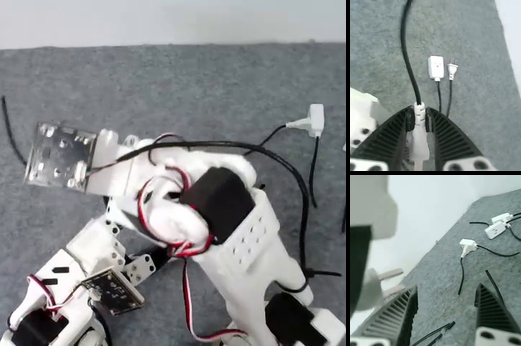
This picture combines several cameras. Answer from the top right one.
Which one is closer up, the white socket near x=435, y=66 or the white plug near x=418, y=143?
Answer:
white plug
Tell me which of the grey tabletop near x=358, y=43 and the spot at pixel x=426, y=45 is more distant from the lens.
Answer:
spot at pixel x=426, y=45
depth of the spot at pixel x=387, y=5
Report lengths in inches. Number only.
Answer:
13.8
Estimate, in the real 3D scene, the distance from the grey tabletop near x=358, y=43 to the spot at pixel x=387, y=5. Report lengths in inches. Number only.
Answer:
4.3
distance camera the spot at pixel x=496, y=40
Report lengths in inches. Number only.
Answer:
18.9
Identify whichever of the spot at pixel x=390, y=57 and the spot at pixel x=437, y=31 lies farther from the camera.
Answer:
spot at pixel x=437, y=31
How far off is the spot at pixel x=487, y=137 from whoever took this picture (inches)? Number only.
Answer:
16.4
How far is the white plug near x=418, y=143 located from the white socket near x=435, y=66 (inches)? Number only.
Answer:
9.9
